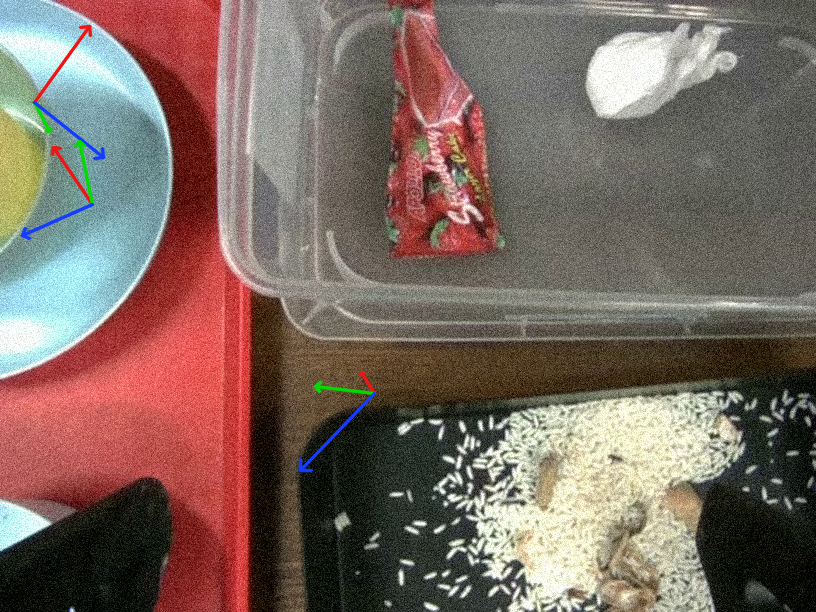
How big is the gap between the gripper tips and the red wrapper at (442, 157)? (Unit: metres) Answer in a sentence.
The red wrapper at (442, 157) lies roughly 0.203m from the fingertips.
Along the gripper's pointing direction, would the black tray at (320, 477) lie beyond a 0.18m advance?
No
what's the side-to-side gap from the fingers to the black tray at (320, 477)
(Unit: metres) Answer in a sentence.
Seen from the wrist camera, the black tray at (320, 477) is offset from the fingertips by 0.053m left.
